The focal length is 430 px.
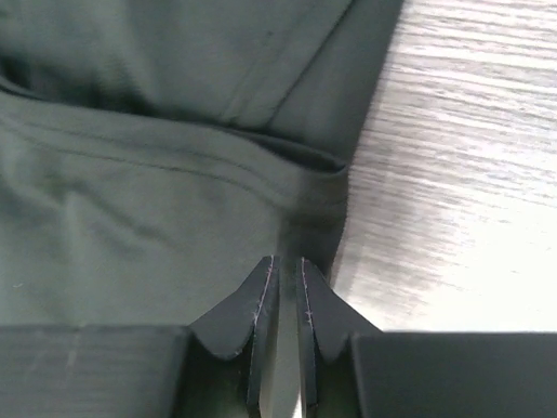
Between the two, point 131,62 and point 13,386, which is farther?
point 131,62

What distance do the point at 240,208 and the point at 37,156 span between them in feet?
0.31

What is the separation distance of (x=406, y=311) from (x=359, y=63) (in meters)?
0.09

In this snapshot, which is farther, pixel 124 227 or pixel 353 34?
pixel 124 227

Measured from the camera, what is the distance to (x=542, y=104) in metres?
0.13

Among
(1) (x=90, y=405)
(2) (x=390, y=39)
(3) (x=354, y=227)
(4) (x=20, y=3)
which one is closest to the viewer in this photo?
(1) (x=90, y=405)

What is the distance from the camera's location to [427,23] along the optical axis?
0.449 feet

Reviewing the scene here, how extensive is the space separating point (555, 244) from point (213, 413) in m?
0.13

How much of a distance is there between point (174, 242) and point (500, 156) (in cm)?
12.7

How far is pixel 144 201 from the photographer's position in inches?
6.91

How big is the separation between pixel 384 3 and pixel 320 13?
0.02 m

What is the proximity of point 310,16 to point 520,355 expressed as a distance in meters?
0.14

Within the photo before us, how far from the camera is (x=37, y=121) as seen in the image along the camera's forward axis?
176 millimetres

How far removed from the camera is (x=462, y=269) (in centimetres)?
15.0

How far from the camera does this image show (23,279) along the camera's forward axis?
207mm

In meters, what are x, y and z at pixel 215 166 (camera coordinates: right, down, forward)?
(-0.024, -0.016, 0.161)

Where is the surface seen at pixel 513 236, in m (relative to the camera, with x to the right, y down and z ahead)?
(0.081, 0.009, 0.142)

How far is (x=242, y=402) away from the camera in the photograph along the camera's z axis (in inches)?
2.64

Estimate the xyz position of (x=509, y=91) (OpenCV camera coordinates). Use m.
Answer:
(0.074, -0.038, 0.133)

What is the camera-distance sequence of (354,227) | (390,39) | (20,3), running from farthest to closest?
(20,3) → (354,227) → (390,39)

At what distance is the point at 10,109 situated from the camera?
0.18m

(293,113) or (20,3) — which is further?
(20,3)

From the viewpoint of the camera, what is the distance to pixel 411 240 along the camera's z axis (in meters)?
0.15
